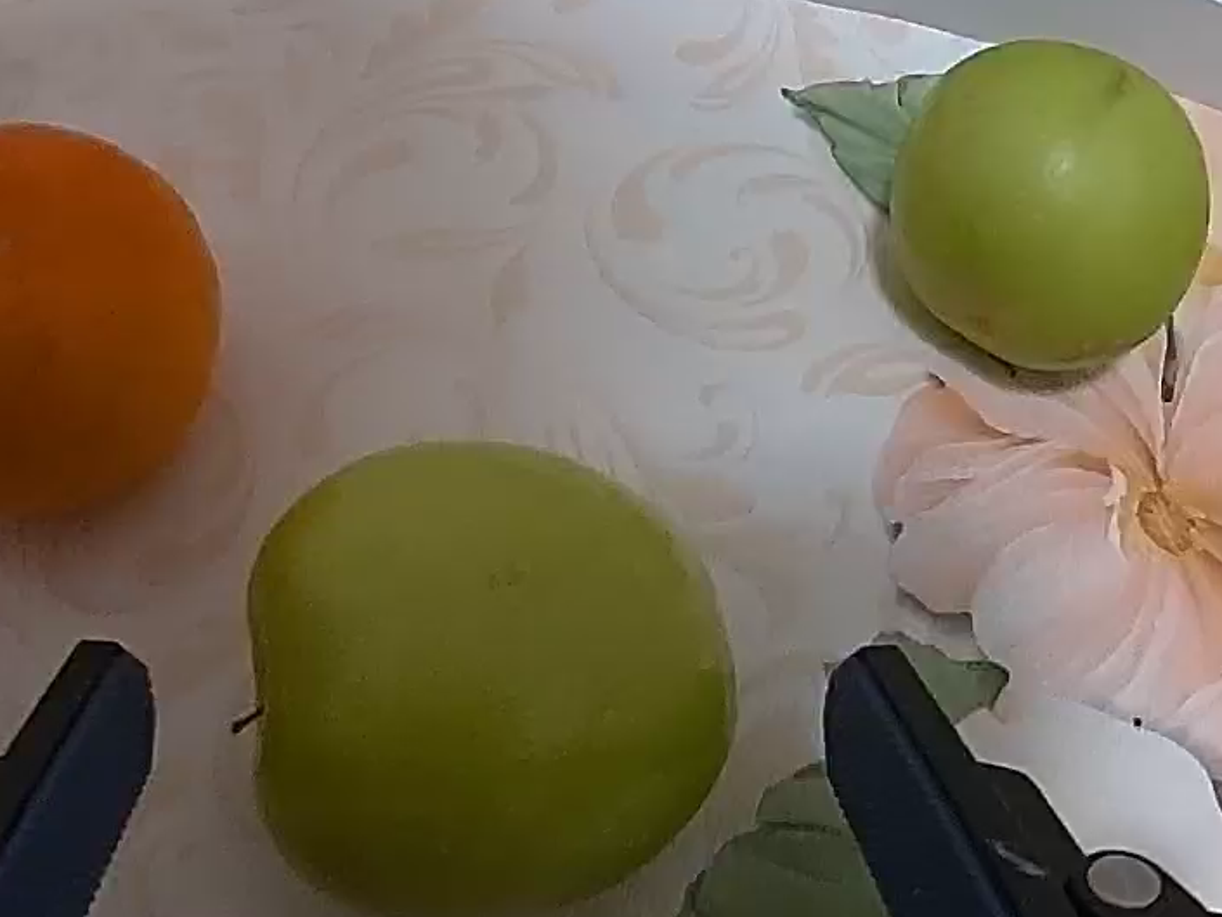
width (the green apple at column 493, row 654): 4.7 cm.
nearest to cam (the green apple at column 493, row 654|the large orange at column 30, row 286): The green apple.
